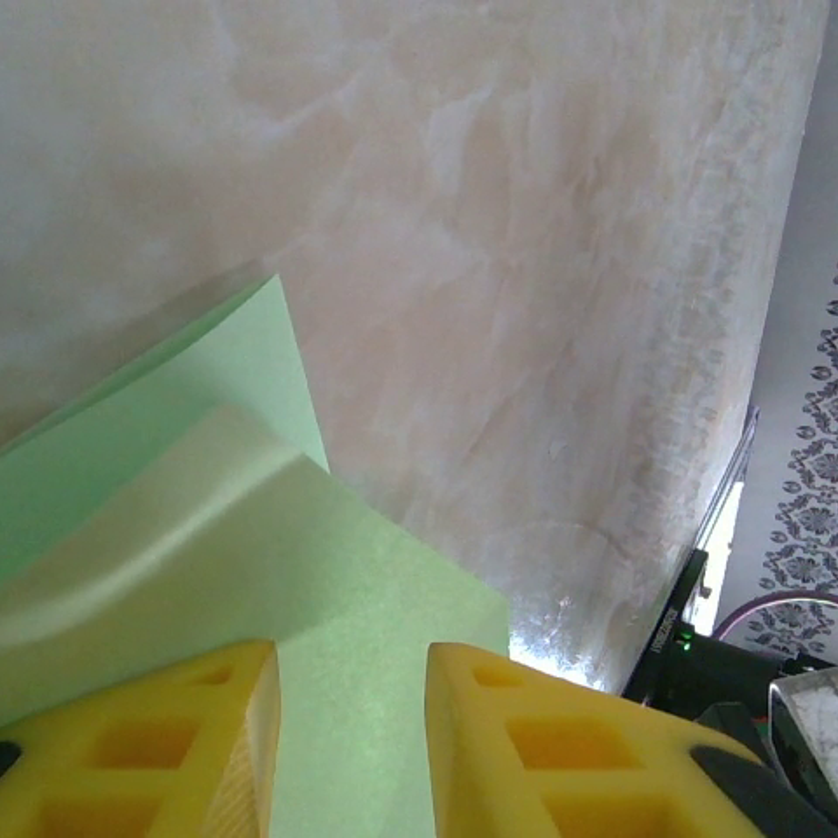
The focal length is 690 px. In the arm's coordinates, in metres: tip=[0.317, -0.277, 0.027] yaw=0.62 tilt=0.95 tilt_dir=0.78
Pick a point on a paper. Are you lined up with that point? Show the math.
Paper: pixel (234, 542)
Where the gripper would land if it went straight down: (300, 651)
Gap right in the picture ≈ -0.010 m
Gap up in the picture ≈ 0.022 m
Picture right, in the arm's axes = (cos(yaw), sin(yaw)) = (cos(0.62), sin(0.62)) = (0.814, 0.581)
Picture up, in the arm's axes = (-sin(yaw), cos(yaw)) = (-0.581, 0.814)
Move = gap right * picture right + gap up * picture up = -0.010 * (0.814, 0.581) + 0.022 * (-0.581, 0.814) = (-0.021, 0.012) m
New position = tip + move = (0.317, -0.277) + (-0.021, 0.012) = (0.296, -0.265) m
Distance to move = sqrt((-0.021)^2 + 0.012^2) = 0.024 m
Lined up (within 0.02 m)? 0.024 >= 0.02, so no
